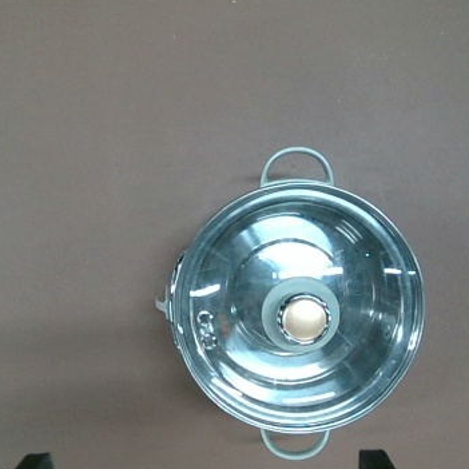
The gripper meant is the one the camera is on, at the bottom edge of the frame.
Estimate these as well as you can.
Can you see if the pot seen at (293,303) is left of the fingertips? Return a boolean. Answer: False
